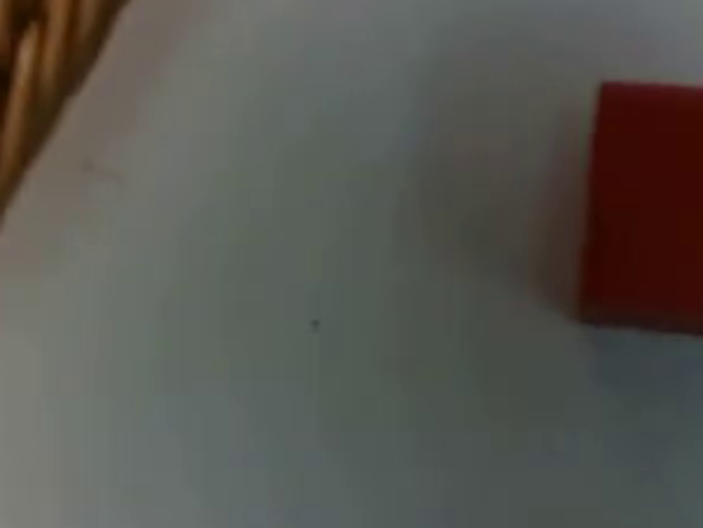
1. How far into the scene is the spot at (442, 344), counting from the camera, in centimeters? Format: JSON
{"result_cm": 35.5}
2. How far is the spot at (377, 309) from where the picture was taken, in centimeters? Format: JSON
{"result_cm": 35.8}
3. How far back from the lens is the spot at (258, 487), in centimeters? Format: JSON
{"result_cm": 35.4}
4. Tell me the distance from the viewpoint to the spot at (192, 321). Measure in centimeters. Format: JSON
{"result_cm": 36.3}
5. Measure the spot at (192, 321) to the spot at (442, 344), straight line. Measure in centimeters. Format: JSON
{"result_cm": 6.4}
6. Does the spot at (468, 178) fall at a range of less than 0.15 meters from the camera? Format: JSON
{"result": false}
